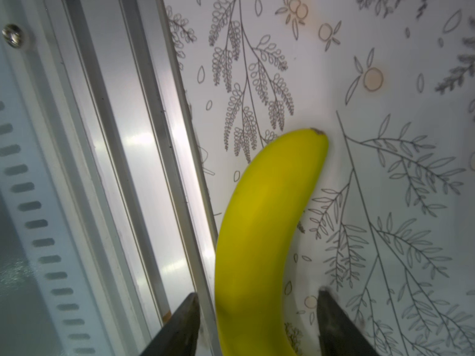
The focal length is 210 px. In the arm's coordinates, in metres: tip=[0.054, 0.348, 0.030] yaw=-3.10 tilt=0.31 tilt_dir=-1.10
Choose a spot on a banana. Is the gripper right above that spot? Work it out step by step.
Banana: pixel (274, 189)
Where the gripper would land: (256, 303)
Error right in the image ≈ 0.006 m
Error up in the image ≈ 0.050 m
Image right, in the arm's axes = (cos(yaw), sin(yaw)) = (cos(-3.10), sin(-3.10)) = (-0.999, -0.042)
Image up, in the arm's axes = (-sin(yaw), cos(yaw)) = (0.042, -0.999)
Move = error right · image right + error up · image up = 0.006 · (-0.999, -0.042) + 0.050 · (0.042, -0.999) = (-0.004, -0.050) m
Target = tip + move = (0.054, 0.348) + (-0.004, -0.050) = (0.050, 0.298) m
Distance to move = √((-0.004)² + (-0.050)²) = 0.050 m
Lined up (within 0.02 m)? 0.050 ≥ 0.02, so no
